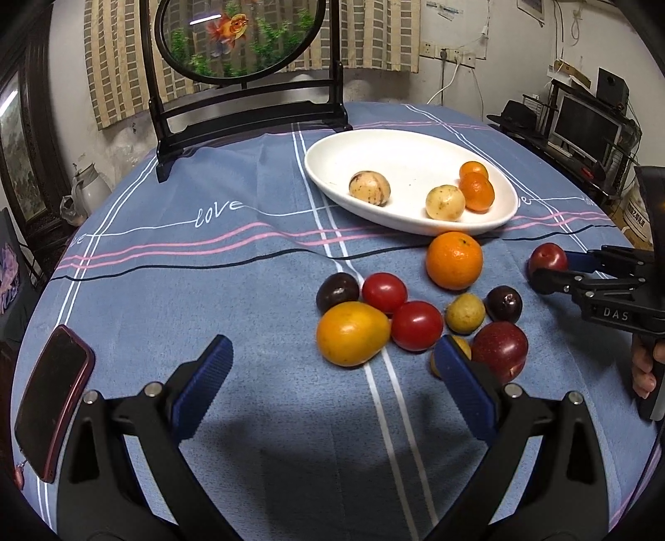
For the large orange mandarin to be centred across the width of the image, it must move to the left.
Measured against the large orange mandarin, the yellow-orange oval fruit located at <353, 333> falls to the left in the image.
From the small olive-yellow fruit located at <464, 313>, the spot where the yellow-orange oval fruit located at <353, 333> is lies, in the camera's frame, 7 centimetres to the left, 0 centimetres down and 2 centimetres back.
The position of the small olive-yellow fruit located at <464, 313>, relative to the dark purple round fruit located at <337, 292> in the camera's left/right, up/down and forward/back directions, is 8 centimetres to the right, 1 centimetre down and 1 centimetre back.
In this shot, the vertical image direction of the yellow-orange oval fruit located at <353, 333> with respect to the white oval ceramic plate located at <333, 166> is down.
